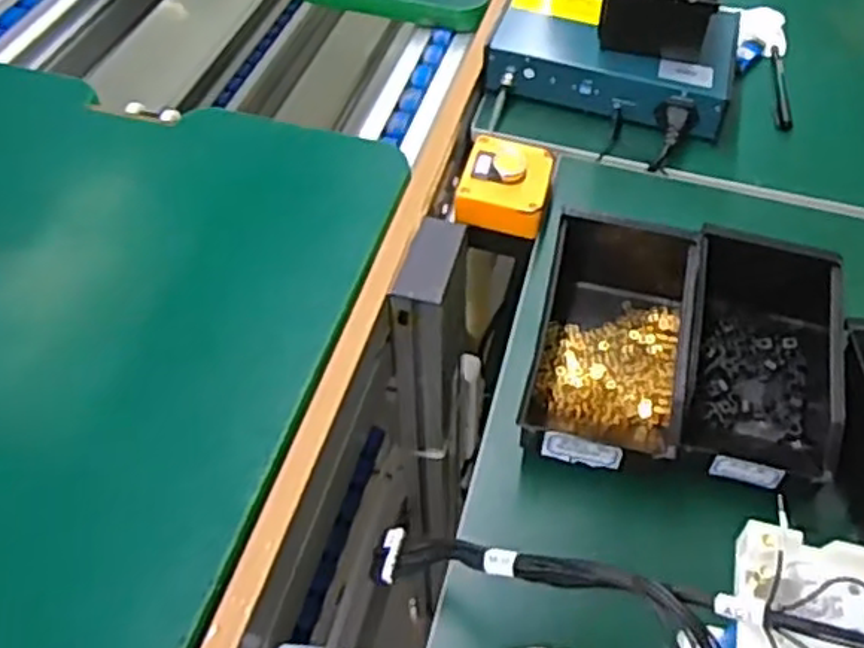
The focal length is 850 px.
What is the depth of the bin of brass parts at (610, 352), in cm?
61.0
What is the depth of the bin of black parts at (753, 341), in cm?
60.8
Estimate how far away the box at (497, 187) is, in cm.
71.7
